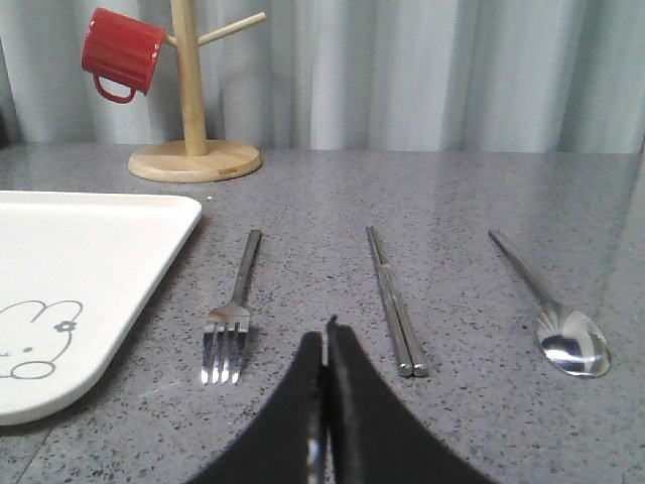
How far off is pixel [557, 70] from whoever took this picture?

I'd estimate 628 millimetres.

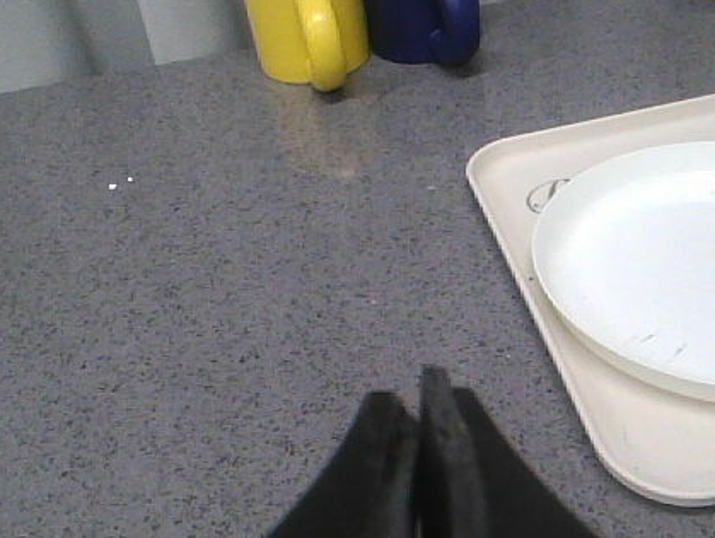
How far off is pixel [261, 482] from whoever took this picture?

I'd estimate 348 millimetres.

